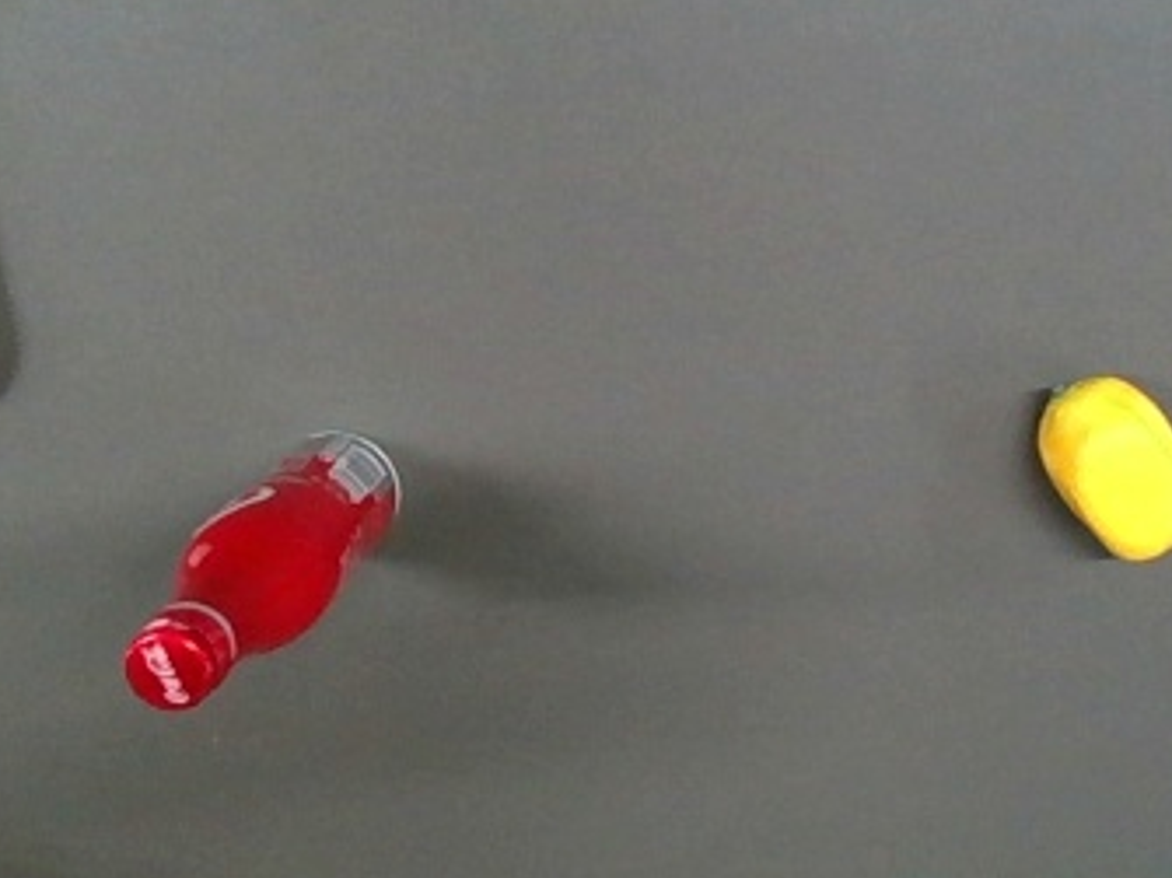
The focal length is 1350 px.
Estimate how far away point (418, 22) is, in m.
0.526
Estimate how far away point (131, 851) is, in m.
0.618
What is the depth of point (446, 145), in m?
0.538
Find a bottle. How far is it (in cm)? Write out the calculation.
Location: (271, 554)
Endpoints: (217, 516), (304, 631)
Size in the image = √((304 - 217)² + (631 - 516)²) = 144 px
Real size ≈ 5.0 cm
Depth = focal length × real size / size in the image = 1350 × 5.0 / 144 = 46.9 cm
